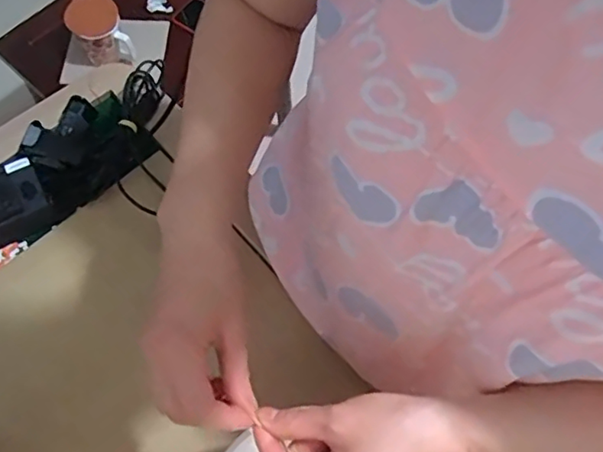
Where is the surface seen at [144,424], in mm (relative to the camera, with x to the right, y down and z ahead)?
(-149, 187, 541)

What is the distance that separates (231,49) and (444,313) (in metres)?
0.235

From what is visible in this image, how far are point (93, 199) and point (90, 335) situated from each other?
0.145 meters

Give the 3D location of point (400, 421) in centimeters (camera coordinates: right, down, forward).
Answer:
(5.3, 10.8, 33.5)

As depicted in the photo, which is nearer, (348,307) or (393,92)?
(393,92)

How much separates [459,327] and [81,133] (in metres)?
0.456

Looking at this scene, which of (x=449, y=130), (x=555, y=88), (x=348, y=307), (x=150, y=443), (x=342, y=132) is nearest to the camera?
(x=555, y=88)

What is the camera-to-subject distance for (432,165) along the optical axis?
0.297 metres

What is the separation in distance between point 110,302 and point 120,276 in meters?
0.028

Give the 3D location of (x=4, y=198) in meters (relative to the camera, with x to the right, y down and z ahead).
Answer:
(-0.311, -0.028, 0.566)

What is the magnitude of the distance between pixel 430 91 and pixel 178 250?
17.1 cm

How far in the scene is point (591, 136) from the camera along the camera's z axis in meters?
0.241

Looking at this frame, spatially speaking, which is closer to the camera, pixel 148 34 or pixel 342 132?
pixel 342 132

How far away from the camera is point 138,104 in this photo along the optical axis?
633mm

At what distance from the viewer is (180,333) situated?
332 mm

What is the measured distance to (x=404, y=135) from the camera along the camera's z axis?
0.297 m

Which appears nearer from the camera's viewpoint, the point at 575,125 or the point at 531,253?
the point at 575,125

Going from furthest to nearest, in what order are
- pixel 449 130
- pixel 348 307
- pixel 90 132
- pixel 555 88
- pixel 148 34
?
pixel 148 34 → pixel 90 132 → pixel 348 307 → pixel 449 130 → pixel 555 88

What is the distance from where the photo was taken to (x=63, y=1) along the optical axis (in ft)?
3.589

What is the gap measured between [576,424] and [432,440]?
0.074 meters

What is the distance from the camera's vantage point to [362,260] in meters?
0.392

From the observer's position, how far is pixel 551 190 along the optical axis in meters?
0.265

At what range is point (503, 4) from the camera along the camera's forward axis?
0.232m
